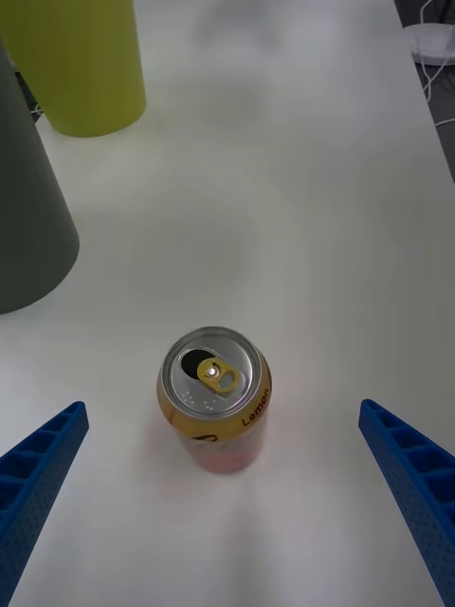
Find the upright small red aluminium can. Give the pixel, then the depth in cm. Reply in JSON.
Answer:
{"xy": [213, 398], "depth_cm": 19.3}

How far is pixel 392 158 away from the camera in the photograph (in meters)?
0.502

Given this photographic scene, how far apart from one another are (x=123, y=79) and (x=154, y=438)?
0.493m

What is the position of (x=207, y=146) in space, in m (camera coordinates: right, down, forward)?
(-0.027, -0.228, 0.533)

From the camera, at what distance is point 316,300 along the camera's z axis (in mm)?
376

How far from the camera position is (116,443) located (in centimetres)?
30.5

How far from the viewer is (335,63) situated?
0.655 metres

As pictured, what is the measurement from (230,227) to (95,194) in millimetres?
189

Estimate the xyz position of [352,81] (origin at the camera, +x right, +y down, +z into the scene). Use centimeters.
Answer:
(21.1, -37.5, 61.7)

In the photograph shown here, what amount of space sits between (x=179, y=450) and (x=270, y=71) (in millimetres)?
642

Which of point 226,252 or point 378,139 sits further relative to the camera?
point 378,139

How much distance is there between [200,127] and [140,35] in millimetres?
382

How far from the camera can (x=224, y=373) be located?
19.8cm

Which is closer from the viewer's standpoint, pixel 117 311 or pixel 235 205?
pixel 117 311

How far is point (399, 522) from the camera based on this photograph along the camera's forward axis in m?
0.266

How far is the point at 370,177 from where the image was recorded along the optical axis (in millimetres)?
480

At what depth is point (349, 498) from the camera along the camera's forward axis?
0.275 meters

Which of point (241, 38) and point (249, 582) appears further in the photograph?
point (241, 38)
